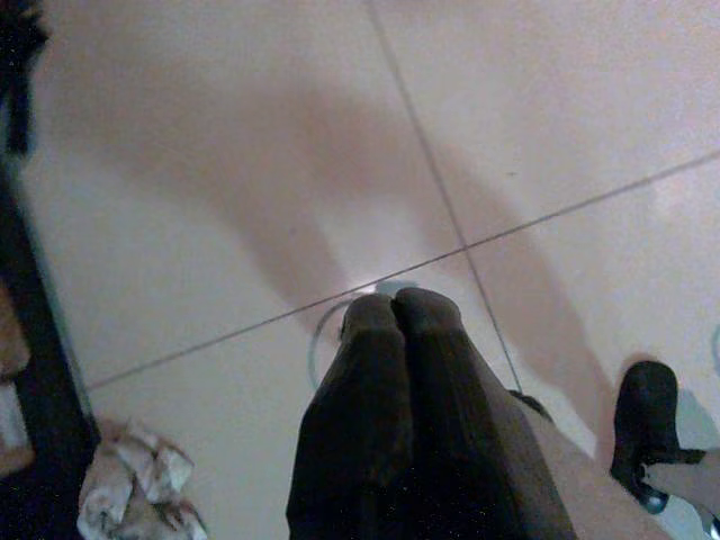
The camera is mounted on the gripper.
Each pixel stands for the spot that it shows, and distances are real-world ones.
Compute the norm of the vector from point (442,154) to point (664,429). Reply in plain English. Approximately 449 mm.
Could you check if point (565,173) is closer to the camera than 300 mm? (yes/no) no
What distance separates point (442,154) from the camera? Reply in plain English. Point (442,154) sits about 609 mm away.
How far off is point (674,369) from whoever took this picture? Reply in plain English. It's roughly 585 mm from the lens.
